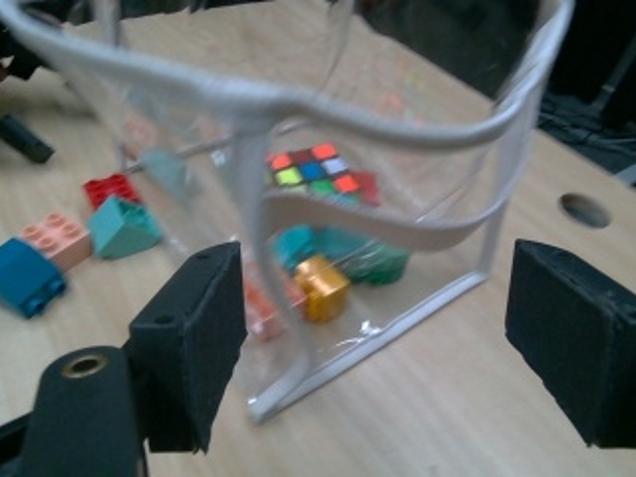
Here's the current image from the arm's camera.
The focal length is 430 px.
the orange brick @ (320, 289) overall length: 4 centimeters
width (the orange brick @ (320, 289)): 3 centimeters
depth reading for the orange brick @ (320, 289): 27 centimeters
